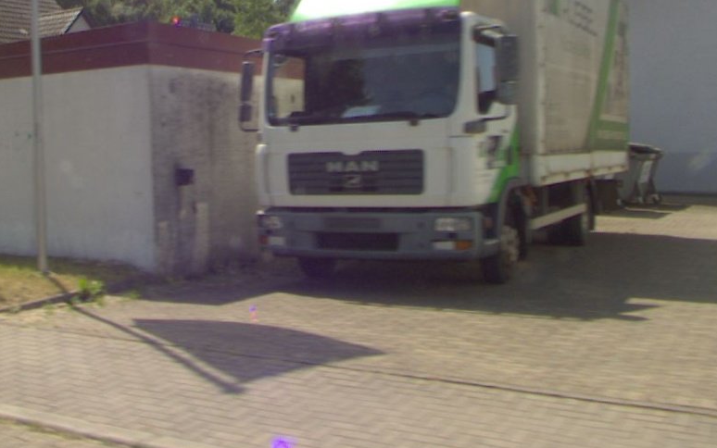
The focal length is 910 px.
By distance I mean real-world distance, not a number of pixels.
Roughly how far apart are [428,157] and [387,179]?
0.41 m

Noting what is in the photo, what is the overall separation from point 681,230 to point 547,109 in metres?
7.34

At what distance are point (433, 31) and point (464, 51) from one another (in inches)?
12.3

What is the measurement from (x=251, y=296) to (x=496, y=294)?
87.7 inches

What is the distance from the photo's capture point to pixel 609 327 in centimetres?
713

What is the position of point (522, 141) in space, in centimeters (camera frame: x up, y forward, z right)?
(83, 976, 165)

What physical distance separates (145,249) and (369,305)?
101 inches

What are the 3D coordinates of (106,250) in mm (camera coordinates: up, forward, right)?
(-277, 9347, -2643)

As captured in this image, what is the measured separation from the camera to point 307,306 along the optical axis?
7.93 metres

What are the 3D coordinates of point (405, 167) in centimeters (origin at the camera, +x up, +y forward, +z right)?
(50, 832, 40)

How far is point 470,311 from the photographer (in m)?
7.70

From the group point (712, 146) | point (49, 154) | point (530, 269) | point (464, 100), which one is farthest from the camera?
point (712, 146)

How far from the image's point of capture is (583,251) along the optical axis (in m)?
12.7

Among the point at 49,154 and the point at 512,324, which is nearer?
the point at 512,324

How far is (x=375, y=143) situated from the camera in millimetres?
8435

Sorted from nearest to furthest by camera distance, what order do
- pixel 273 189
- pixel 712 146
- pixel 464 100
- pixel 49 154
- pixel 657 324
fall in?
pixel 657 324 < pixel 464 100 < pixel 273 189 < pixel 49 154 < pixel 712 146

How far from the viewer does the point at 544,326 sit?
7.14 m

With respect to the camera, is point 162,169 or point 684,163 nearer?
point 162,169

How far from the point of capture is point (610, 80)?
13450 millimetres

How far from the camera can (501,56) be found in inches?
322

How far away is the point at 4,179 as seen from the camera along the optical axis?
32.3ft

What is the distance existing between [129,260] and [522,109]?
4.31 m

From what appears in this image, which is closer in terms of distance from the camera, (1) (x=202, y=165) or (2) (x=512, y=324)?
(2) (x=512, y=324)
